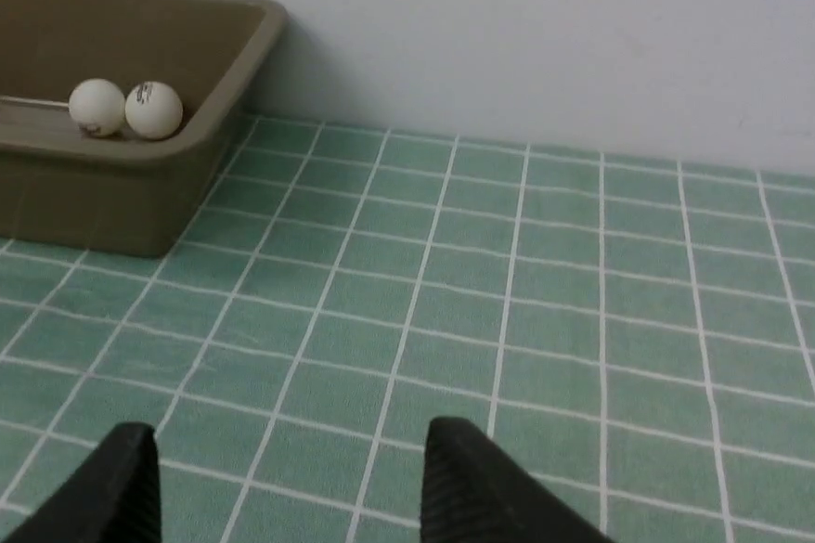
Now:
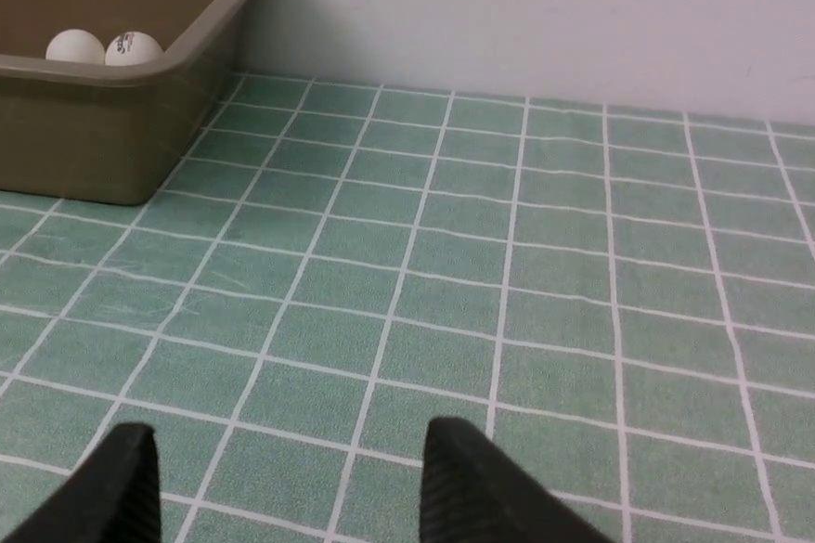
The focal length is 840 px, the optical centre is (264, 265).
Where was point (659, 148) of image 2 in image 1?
[652, 200]
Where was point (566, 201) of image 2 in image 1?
[561, 256]
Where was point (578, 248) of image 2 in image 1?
[571, 305]
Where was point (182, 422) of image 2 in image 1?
[202, 481]
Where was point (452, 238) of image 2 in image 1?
[453, 293]
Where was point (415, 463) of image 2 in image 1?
[414, 524]
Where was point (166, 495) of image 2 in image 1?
out of view
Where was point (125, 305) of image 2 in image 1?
[148, 362]
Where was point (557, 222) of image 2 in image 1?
[552, 277]
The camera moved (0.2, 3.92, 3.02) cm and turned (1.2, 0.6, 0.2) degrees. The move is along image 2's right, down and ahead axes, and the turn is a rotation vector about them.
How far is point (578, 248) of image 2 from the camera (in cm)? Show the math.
In image 1: (571, 305)
Lens distortion: small
Without the rotation = (571, 305) rotated by (-1.2, -0.6, -0.2) degrees = (562, 321)
Parallax in y = 321 - 248 = 73 px
Pixels from centre = 321 - 265 = 56 px
Depth = (focal length * move down - pixels from centre * move ahead) / parallax = (840 * 3.92 - 56 * 3.02) / 73 = (3292.8 - 169.12) / 73 = 3123.68 / 73 = 42.8 cm
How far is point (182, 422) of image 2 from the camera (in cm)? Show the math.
In image 1: (202, 481)
Lens distortion: small
Without the rotation = (202, 481) rotated by (-1.2, -0.6, -0.2) degrees = (194, 500)
Parallax in y = 500 - 422 = 78 px
Pixels from centre = 500 - 265 = 235 px
Depth = (focal length * move down - pixels from centre * move ahead) / parallax = (840 * 3.92 - 235 * 3.02) / 78 = (3292.8 - 709.7) / 78 = 2583.1 / 78 = 33.1 cm
